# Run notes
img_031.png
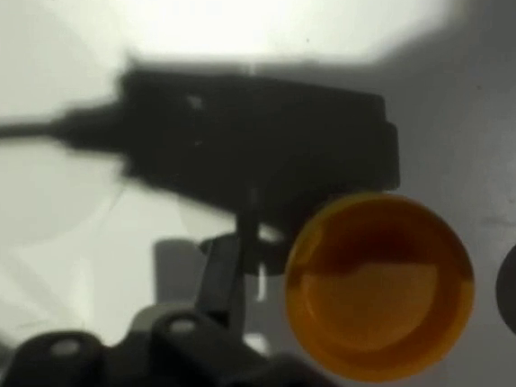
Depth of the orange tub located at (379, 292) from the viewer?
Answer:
About 7 inches
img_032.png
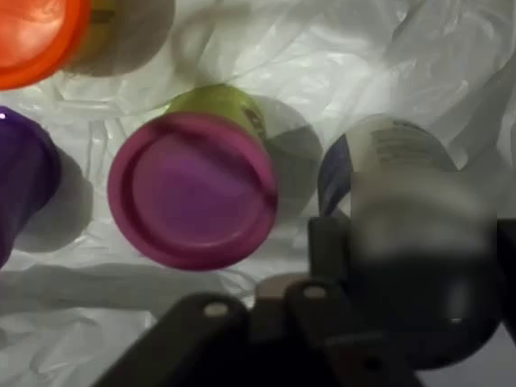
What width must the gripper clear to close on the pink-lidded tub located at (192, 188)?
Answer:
About 2 inches
